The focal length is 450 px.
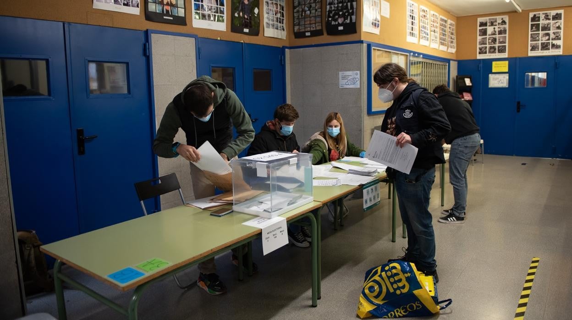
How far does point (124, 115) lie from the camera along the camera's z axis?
384 centimetres

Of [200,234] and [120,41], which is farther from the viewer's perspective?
[120,41]

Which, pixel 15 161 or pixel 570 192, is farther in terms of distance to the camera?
pixel 570 192

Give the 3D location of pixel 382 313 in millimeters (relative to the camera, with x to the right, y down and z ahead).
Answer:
(566, 897, 2598)

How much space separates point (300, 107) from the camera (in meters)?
5.78

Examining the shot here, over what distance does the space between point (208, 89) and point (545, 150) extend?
7645mm

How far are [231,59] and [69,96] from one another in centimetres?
185

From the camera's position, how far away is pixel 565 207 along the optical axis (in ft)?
15.9

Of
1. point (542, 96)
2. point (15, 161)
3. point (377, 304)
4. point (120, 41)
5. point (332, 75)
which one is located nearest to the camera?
point (377, 304)

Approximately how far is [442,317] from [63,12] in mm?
3383

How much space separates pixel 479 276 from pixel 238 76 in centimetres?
313

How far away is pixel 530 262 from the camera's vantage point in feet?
11.1

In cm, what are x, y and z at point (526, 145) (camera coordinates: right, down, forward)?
(453, -28, 838)

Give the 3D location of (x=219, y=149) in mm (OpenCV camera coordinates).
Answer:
(-459, -71, 3064)

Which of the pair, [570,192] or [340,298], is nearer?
[340,298]

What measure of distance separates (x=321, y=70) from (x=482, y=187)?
2.65 meters

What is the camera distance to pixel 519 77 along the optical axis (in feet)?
27.0

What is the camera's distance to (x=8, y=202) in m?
2.34

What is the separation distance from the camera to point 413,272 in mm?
2535

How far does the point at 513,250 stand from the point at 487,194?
2.04m

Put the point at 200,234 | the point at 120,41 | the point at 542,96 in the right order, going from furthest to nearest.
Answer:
the point at 542,96
the point at 120,41
the point at 200,234

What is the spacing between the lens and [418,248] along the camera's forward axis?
3111mm

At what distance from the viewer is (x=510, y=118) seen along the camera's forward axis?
8.45 meters
